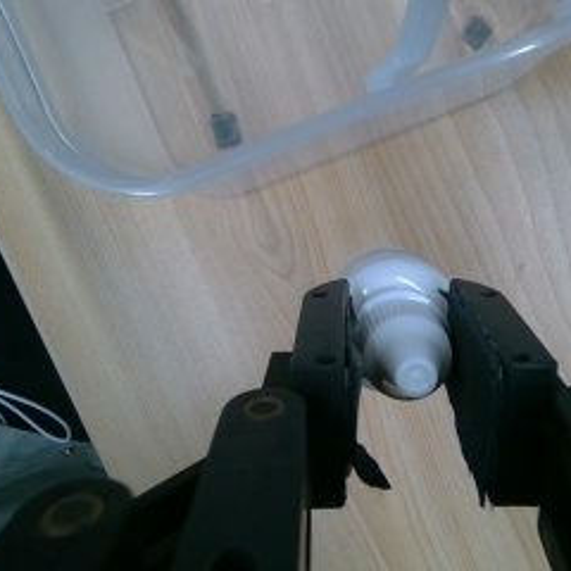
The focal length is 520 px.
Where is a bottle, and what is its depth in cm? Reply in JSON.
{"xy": [398, 298], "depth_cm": 10.1}
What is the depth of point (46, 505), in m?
0.055
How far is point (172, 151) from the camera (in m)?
0.231
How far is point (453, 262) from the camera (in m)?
0.241
